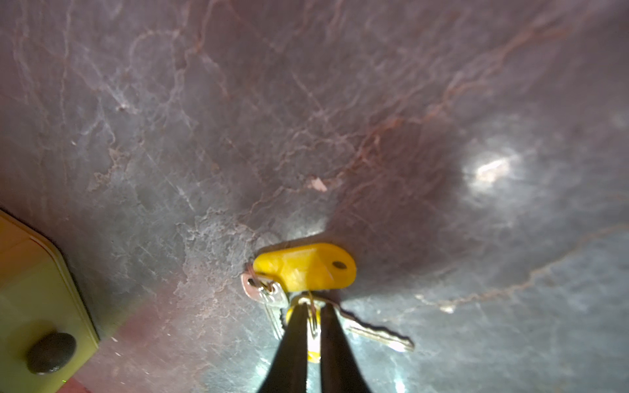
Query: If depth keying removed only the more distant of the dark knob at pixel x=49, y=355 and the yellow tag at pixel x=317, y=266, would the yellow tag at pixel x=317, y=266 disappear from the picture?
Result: no
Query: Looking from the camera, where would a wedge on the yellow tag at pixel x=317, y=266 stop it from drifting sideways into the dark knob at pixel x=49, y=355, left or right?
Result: left
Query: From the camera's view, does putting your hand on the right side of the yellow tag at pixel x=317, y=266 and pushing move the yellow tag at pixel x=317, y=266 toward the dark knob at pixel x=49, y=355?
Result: yes
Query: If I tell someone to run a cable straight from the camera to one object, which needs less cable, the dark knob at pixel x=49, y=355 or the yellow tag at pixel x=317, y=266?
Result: the yellow tag
